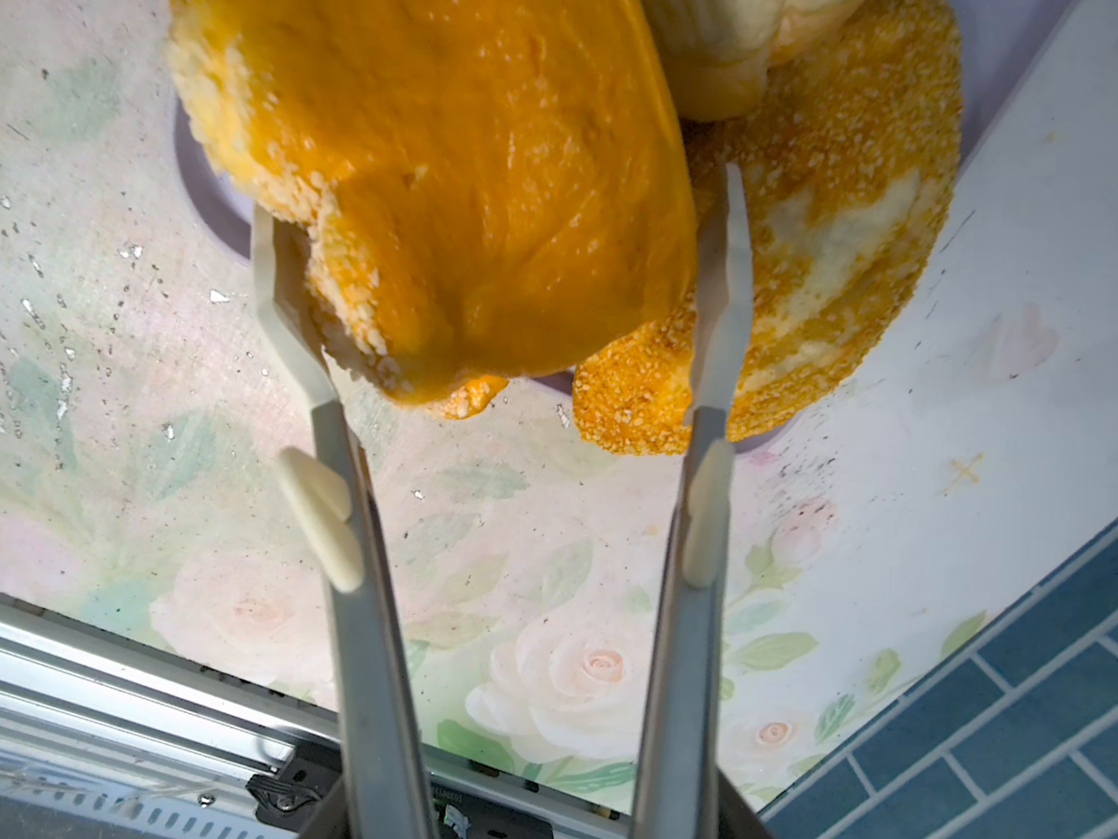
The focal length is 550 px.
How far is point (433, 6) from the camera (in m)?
0.103
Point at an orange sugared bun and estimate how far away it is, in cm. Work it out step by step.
Position in the image: (472, 180)
Opposite edges: (242, 190), (689, 190)
Size in pixels = 689 - 242 = 447 px
Actual size ≈ 9.2 cm
Depth = focal length * actual size / size in pixels = 550 * 9.2 / 447 = 11.3 cm
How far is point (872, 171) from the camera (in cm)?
16.7
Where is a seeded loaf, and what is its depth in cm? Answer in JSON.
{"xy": [826, 247], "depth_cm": 17.1}
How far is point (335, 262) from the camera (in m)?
0.109
